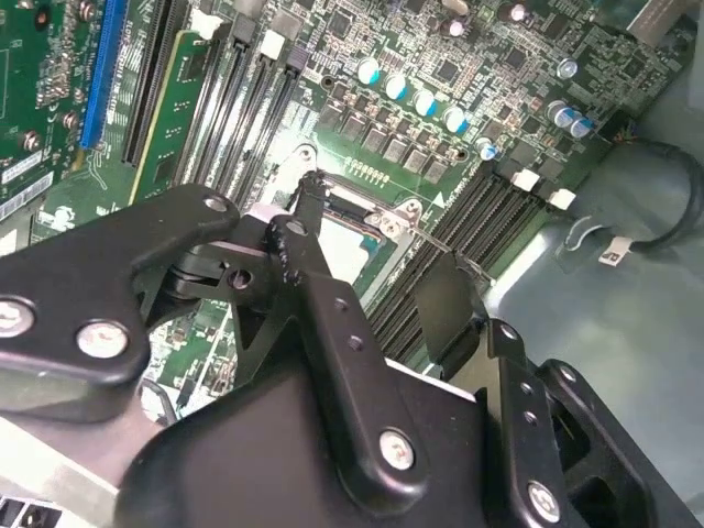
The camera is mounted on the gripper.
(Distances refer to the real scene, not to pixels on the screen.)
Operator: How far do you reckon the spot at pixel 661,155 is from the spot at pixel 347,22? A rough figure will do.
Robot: 13 cm.
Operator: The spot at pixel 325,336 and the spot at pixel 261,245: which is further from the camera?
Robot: The spot at pixel 261,245.
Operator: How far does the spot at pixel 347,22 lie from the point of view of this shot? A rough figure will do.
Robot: 16 cm.
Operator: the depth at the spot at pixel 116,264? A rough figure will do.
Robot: 7 cm.
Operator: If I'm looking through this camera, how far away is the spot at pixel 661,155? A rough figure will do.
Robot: 17 cm.
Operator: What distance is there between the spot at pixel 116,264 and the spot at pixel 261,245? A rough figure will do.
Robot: 4 cm.
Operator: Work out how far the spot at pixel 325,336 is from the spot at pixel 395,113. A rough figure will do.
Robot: 13 cm.
